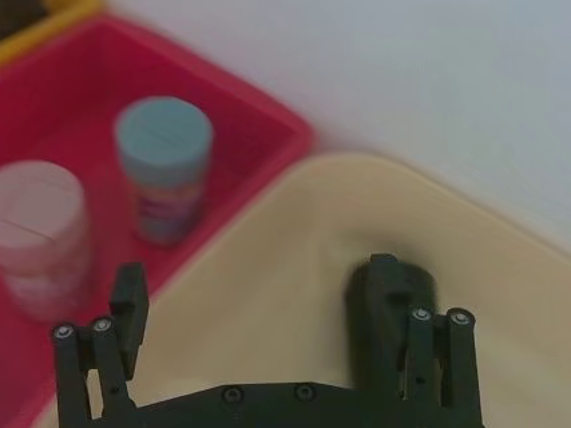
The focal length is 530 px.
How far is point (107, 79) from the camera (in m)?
0.384
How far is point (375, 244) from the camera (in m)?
0.310
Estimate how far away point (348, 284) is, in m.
0.296
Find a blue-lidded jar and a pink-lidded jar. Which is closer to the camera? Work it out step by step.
Blue-lidded jar: at (163, 135), depth ≈ 27.0 cm
Pink-lidded jar: at (27, 216), depth ≈ 23.2 cm
Compare the depths: 23.2 < 27.0
Answer: pink-lidded jar
